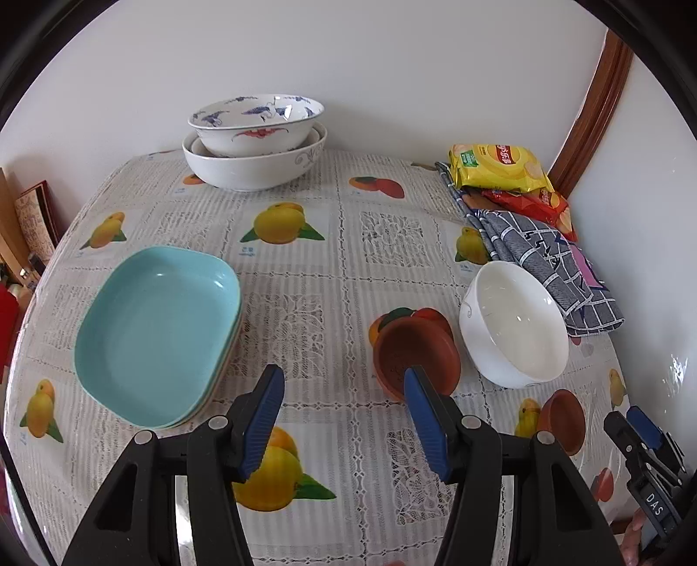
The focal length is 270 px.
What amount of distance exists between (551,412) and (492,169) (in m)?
0.367

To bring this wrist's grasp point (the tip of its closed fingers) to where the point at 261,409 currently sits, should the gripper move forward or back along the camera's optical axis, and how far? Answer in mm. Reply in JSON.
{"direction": "back", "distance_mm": 52}

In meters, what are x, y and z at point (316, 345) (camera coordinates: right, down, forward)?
(-0.023, 0.034, 0.214)

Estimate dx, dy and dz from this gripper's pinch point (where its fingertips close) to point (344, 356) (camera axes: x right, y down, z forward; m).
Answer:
(0.000, 0.008, 0.083)

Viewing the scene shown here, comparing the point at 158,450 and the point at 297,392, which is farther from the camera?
the point at 297,392

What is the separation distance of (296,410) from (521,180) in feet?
1.497

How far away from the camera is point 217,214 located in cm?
27.8

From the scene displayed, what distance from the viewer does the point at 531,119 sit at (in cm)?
36.8

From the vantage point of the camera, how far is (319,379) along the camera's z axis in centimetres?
20.0

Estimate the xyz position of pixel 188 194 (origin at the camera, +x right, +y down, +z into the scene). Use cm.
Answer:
(-20.9, -14.6, 29.5)

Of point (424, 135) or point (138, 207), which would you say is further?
point (424, 135)

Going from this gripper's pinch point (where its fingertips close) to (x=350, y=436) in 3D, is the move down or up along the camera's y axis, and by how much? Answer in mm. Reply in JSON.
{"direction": "down", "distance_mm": 62}

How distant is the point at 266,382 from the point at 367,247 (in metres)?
0.222

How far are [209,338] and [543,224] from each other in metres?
0.467

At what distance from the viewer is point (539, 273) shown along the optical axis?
0.808 feet

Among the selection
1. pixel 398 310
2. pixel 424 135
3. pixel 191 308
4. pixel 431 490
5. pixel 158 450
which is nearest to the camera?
pixel 158 450

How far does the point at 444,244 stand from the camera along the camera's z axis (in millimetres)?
317

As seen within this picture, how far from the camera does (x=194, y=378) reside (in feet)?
0.558

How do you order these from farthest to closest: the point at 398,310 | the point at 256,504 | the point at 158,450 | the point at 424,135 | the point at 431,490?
the point at 424,135, the point at 398,310, the point at 431,490, the point at 256,504, the point at 158,450

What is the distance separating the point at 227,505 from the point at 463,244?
0.357m

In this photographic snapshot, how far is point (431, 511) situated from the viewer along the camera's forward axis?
5.90 inches

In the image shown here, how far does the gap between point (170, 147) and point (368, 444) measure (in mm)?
554

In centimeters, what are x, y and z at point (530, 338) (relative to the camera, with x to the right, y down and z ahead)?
(19.0, 3.6, 22.4)

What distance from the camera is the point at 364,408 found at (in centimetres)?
19.3

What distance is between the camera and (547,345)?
20.6 cm

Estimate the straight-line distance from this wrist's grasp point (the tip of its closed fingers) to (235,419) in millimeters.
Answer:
69
